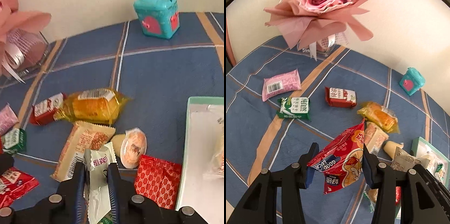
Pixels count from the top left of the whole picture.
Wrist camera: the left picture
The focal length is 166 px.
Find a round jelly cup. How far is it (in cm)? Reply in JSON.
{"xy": [133, 147], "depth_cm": 19.2}
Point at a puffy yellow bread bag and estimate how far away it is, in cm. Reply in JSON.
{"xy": [94, 106], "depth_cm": 23.0}
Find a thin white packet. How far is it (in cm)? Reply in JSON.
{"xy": [99, 192], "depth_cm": 11.7}
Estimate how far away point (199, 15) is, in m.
0.29
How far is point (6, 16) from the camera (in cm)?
25.5
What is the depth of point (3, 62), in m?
0.35
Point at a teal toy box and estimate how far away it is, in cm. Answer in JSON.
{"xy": [157, 14], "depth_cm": 25.2}
